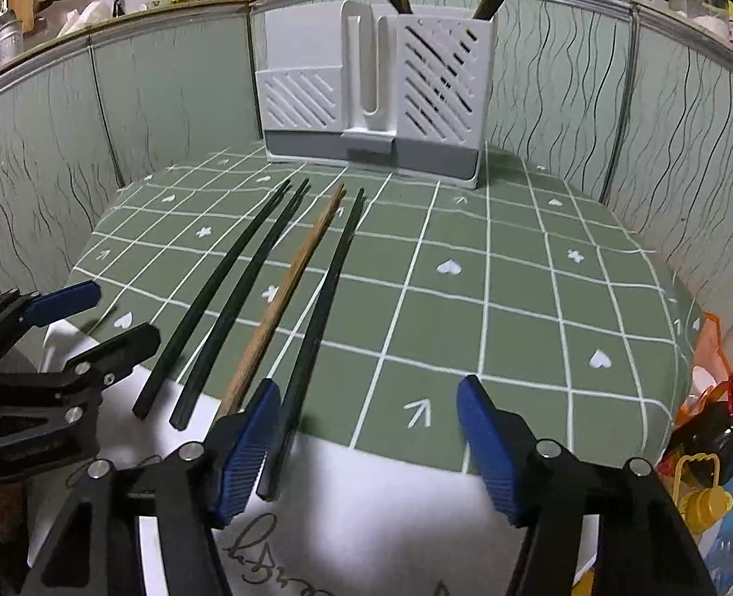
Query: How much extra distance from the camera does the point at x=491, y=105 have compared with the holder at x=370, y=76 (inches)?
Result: 10.5 inches
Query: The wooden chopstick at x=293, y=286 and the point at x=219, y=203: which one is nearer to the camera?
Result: the wooden chopstick at x=293, y=286
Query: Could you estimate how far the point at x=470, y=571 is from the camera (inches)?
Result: 3.5 inches
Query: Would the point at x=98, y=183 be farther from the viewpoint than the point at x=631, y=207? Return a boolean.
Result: true
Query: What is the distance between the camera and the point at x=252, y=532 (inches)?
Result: 4.0 inches
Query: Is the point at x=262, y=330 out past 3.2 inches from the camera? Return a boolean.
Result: true
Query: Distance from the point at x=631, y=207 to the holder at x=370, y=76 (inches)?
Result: 20.5 inches
